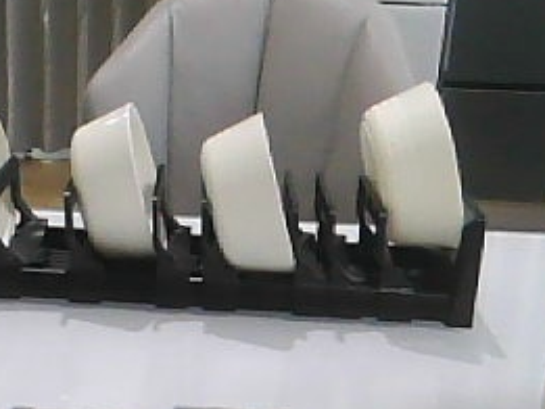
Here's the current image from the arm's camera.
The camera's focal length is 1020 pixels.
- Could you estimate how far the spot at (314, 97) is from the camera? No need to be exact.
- 157 centimetres
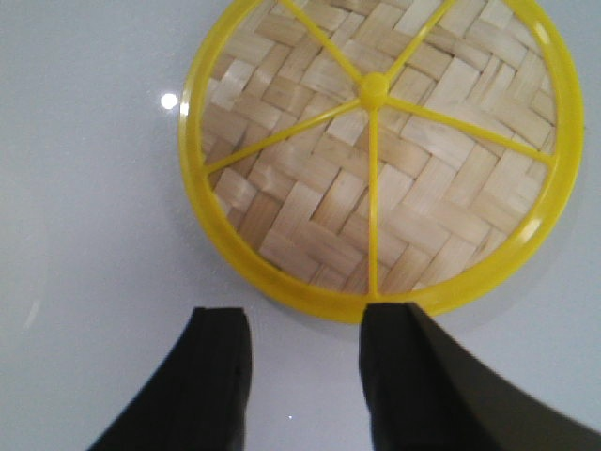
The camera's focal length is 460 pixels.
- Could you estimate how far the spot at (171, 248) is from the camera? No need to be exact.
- 27 centimetres
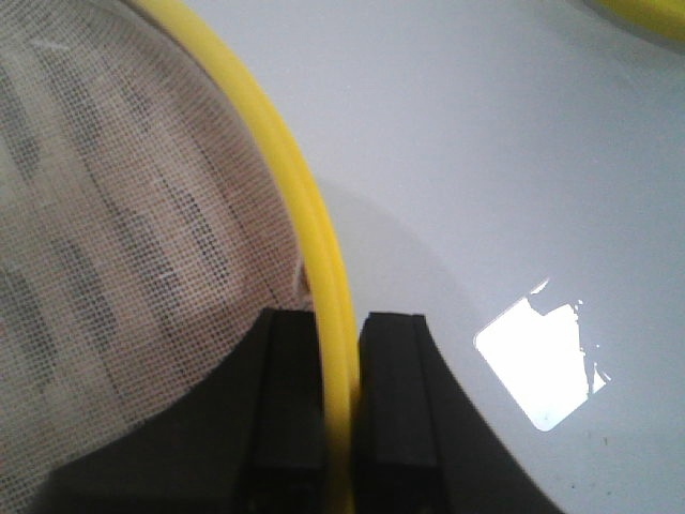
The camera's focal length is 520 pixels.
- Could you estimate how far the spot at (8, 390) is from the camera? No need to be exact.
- 14 centimetres
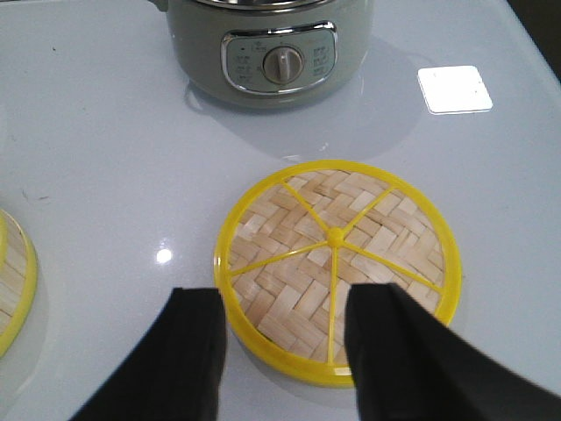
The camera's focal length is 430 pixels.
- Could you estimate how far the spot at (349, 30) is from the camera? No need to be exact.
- 46 centimetres
